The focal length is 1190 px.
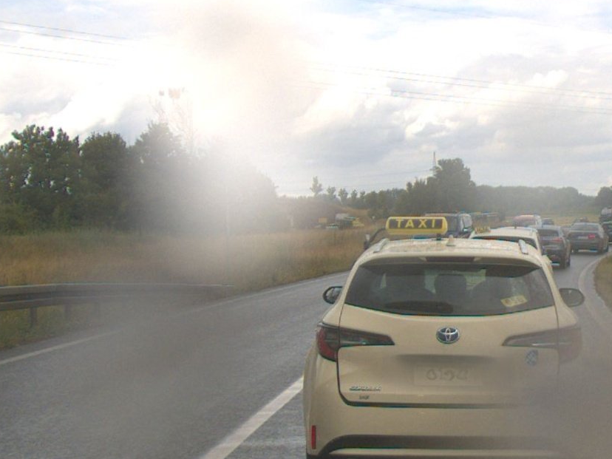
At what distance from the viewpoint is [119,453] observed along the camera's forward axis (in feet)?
27.6

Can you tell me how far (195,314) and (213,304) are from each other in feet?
8.47

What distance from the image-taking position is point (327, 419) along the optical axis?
6.54 m

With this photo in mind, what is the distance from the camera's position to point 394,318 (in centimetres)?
647

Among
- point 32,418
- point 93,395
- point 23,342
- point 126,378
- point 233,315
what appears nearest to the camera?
point 32,418

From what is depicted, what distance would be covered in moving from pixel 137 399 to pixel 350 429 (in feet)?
17.0

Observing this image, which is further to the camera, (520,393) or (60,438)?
(60,438)

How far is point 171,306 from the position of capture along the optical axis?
23038mm

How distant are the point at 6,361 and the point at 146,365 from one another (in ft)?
5.77

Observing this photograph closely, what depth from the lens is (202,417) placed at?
390 inches

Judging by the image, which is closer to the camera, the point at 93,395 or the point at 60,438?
the point at 60,438

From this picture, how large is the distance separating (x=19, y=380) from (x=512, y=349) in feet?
25.1

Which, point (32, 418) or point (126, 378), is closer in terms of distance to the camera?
point (32, 418)

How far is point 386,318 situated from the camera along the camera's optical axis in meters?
6.46

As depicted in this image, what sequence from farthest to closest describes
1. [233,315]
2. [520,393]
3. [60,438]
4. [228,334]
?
[233,315] > [228,334] > [60,438] > [520,393]

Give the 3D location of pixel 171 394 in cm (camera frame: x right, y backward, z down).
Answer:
(-122, -1125, 144)

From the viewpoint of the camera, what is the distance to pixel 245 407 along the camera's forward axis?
10.3 metres

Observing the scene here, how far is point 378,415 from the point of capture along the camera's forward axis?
6361mm

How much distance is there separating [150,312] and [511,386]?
1556cm

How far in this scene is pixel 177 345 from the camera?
1598cm

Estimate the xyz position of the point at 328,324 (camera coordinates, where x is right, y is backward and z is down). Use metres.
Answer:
(0.13, -6.76, 0.51)

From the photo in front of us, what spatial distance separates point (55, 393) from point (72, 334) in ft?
21.4

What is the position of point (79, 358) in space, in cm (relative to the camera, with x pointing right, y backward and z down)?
(-264, -1460, 145)
